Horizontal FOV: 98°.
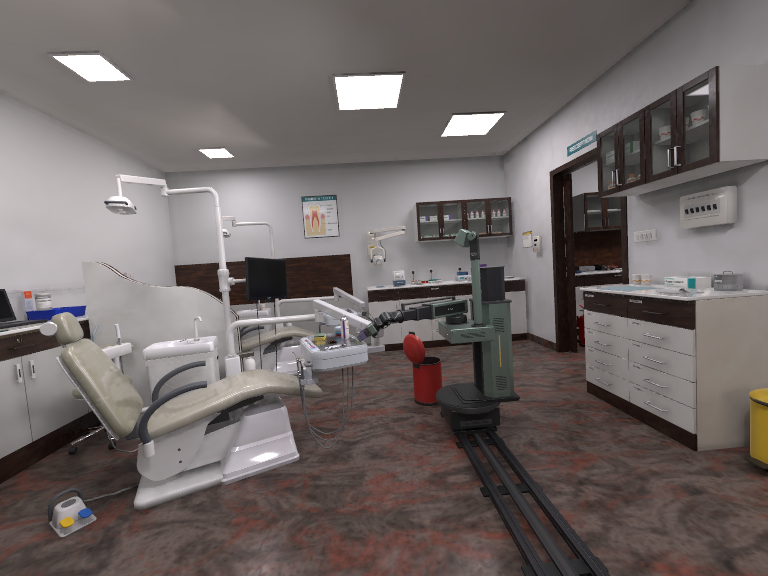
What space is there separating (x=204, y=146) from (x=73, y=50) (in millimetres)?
1774

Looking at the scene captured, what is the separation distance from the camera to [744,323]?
1.862 m

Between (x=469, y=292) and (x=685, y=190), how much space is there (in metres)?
2.589

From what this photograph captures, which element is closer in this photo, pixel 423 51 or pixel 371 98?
pixel 423 51

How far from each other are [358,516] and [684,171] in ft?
8.618

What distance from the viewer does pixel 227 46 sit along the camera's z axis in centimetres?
231.0

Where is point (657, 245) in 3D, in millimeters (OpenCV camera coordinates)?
(2098, -326, 2564)

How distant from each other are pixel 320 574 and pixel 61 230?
145.66 inches

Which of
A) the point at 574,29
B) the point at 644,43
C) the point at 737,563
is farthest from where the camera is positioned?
the point at 644,43

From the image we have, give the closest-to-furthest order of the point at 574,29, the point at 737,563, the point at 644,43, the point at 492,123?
1. the point at 737,563
2. the point at 574,29
3. the point at 644,43
4. the point at 492,123

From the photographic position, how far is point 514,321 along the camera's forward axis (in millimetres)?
4686

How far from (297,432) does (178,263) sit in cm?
375.4

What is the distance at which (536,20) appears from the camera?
2.262m

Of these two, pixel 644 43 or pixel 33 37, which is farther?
pixel 644 43

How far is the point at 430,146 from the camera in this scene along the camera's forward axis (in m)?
4.542

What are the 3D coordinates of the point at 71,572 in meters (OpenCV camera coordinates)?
(-1.278, 1.164, 1.367)

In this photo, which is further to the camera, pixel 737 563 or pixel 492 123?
pixel 492 123

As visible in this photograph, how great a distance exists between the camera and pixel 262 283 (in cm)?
267.9

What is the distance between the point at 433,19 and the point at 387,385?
294.0 cm

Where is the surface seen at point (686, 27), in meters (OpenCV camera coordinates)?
(2.015, -1.735, 2.227)

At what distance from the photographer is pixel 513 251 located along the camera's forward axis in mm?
5025

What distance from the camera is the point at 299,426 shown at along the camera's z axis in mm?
2531

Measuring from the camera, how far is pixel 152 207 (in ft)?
14.797
